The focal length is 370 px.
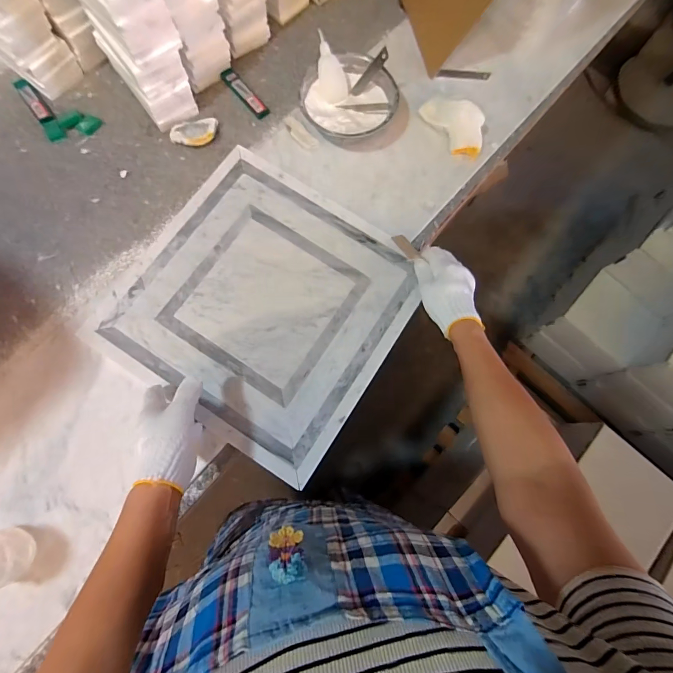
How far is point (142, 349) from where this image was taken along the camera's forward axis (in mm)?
534

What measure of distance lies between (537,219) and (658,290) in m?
0.725

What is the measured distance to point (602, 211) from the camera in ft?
5.263

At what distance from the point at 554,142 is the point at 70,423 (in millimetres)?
2065

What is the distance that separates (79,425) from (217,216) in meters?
0.372

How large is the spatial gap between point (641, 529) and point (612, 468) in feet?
0.414

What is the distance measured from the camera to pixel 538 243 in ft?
5.255

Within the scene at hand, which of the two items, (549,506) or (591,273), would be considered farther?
(591,273)

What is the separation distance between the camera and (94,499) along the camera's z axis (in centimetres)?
49.5

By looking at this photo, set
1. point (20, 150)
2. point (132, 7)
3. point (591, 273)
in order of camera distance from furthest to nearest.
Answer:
1. point (591, 273)
2. point (20, 150)
3. point (132, 7)

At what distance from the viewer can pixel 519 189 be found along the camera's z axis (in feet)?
6.017

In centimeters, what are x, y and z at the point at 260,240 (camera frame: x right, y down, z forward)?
(-12.1, -15.2, 58.6)

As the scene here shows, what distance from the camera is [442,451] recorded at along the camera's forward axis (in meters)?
1.204

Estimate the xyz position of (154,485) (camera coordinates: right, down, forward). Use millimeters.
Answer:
(-181, 149, 361)

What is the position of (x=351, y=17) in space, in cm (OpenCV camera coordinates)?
(3.0, -62.3, 73.7)

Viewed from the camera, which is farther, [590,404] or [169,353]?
[590,404]

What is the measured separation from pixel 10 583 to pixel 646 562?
1089mm

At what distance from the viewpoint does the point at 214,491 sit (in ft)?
4.328

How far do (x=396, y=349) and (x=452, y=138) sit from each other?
790 millimetres

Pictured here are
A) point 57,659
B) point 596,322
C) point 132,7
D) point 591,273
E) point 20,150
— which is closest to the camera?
point 57,659

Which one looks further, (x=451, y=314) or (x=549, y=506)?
(x=451, y=314)

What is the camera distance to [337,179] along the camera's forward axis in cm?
62.8

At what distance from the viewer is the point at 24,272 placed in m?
0.584
